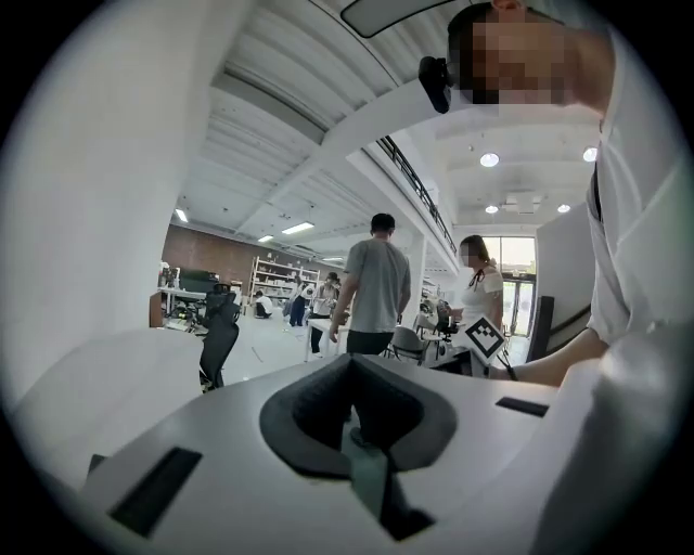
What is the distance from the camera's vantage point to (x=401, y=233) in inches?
143.85

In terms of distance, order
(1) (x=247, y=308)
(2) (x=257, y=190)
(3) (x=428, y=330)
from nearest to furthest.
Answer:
1. (2) (x=257, y=190)
2. (3) (x=428, y=330)
3. (1) (x=247, y=308)

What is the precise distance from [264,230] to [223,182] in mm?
2278

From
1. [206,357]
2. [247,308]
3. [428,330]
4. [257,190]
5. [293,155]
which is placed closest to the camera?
[206,357]

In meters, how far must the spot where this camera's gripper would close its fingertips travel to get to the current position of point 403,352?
1.990

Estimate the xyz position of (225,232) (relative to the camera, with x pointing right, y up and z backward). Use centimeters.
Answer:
(-379.1, 136.0, -430.6)

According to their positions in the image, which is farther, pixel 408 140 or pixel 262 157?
pixel 408 140

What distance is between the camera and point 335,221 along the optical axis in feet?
11.844

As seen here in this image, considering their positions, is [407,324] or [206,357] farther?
[407,324]

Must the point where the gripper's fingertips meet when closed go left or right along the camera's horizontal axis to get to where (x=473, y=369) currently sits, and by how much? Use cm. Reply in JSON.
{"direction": "right", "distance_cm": 16.3}

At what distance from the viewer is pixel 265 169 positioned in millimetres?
1953

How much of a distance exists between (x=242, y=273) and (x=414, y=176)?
5464mm

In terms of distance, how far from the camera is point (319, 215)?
11.104 ft

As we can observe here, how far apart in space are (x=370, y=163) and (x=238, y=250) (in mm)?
4773

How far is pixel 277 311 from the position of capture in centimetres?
509.5

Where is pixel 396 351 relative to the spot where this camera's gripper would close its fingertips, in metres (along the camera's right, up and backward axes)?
(0.586, -0.863, -1.719)

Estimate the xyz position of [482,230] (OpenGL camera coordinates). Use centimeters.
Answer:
(591.0, 201.4, -584.1)

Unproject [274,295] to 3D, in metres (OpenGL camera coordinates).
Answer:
(-2.275, -0.608, -4.886)

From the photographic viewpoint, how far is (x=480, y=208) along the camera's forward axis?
5787mm

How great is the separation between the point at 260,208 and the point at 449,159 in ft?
18.707

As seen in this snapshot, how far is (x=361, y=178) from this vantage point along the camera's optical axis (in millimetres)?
1649

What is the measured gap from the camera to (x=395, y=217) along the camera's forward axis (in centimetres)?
243.7

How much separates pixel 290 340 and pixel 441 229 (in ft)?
17.607

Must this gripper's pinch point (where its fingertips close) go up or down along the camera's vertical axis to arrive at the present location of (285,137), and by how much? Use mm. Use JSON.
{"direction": "up", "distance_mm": 1547}

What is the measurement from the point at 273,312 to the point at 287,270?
4.967ft

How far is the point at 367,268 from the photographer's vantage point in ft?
3.536

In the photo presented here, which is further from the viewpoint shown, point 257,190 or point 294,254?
point 294,254
